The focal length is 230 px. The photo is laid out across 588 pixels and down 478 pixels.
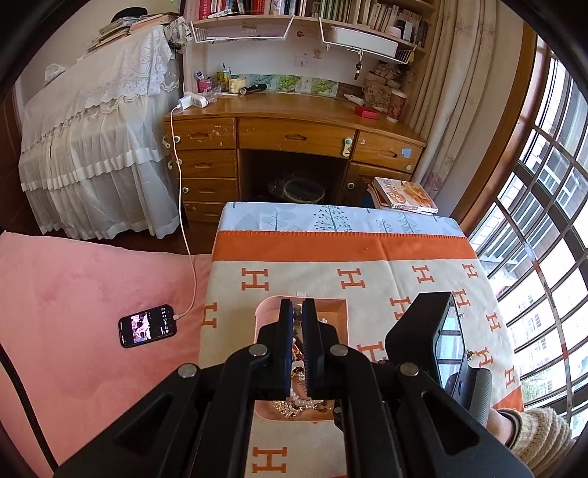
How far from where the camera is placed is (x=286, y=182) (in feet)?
4.28

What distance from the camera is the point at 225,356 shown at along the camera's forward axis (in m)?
0.30

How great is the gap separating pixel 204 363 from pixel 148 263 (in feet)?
1.27

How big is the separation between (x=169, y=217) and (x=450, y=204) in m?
1.48

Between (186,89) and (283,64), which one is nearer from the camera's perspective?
(186,89)

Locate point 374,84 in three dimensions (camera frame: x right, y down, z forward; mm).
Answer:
(458, -926, 958)

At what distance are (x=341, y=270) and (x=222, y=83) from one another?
3.987 ft

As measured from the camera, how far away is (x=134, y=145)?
0.75 metres

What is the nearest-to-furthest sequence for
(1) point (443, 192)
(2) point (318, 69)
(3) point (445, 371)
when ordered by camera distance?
(3) point (445, 371), (1) point (443, 192), (2) point (318, 69)

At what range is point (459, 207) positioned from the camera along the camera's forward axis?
81.0cm

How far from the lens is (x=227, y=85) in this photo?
0.96 m

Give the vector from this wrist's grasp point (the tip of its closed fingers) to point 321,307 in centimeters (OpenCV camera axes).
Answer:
(4.5, 5.6, 21.4)

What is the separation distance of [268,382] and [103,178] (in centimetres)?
131.7

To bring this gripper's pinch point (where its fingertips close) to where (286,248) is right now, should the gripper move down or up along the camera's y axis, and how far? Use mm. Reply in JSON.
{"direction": "up", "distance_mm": 37}

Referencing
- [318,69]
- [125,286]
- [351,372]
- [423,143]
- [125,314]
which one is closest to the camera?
[351,372]

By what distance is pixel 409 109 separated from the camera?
914 millimetres

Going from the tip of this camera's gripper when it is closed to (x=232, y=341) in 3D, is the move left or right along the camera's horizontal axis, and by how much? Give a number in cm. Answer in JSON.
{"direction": "left", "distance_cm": 9.1}

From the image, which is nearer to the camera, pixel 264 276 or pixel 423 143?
pixel 264 276

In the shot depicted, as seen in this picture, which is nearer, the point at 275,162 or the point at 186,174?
the point at 186,174

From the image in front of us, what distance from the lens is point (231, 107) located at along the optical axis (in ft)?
2.67

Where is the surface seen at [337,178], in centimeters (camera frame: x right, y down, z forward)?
(23.3, -37.1, 113.2)

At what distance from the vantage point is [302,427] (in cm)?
24.1

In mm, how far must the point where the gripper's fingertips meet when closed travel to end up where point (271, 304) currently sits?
204

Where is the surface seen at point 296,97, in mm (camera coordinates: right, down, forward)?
(18, -809, 1013)

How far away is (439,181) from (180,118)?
123.7 cm

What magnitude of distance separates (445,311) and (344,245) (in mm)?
342

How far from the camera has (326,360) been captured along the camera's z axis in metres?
0.07
